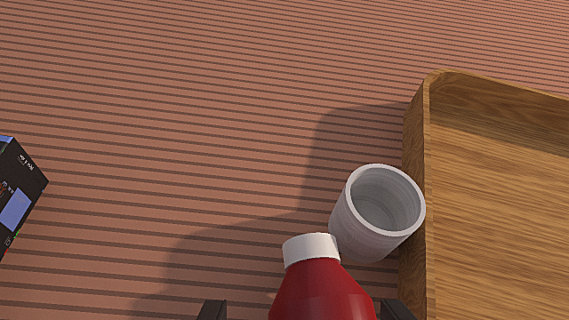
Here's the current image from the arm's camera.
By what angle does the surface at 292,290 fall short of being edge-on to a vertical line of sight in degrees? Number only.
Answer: 38
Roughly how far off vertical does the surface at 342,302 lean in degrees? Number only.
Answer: 81
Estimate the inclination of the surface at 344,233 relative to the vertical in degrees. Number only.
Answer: 1
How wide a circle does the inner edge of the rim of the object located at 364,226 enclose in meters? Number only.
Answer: 0.04
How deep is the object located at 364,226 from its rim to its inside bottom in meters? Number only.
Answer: 0.04
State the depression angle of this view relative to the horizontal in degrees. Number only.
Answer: 54
